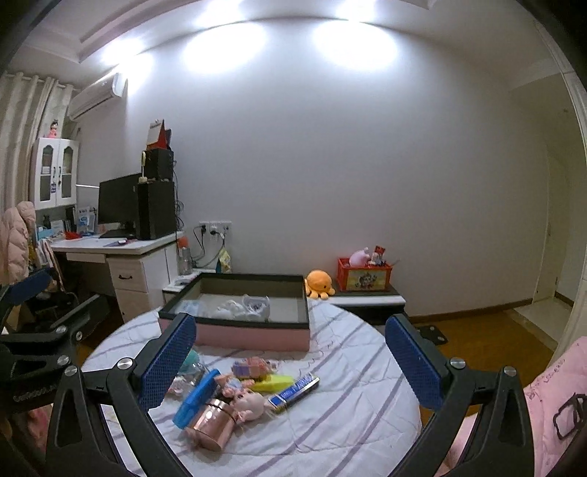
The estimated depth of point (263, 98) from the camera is 1.3 m.
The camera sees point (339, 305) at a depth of 1.2 m.
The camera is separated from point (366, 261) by 1.4 m.
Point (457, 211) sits 1.4 m from the camera.
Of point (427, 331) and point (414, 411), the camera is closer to point (414, 411).
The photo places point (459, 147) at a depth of 1.3 m.
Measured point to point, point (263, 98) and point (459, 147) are 1.5 m apart.
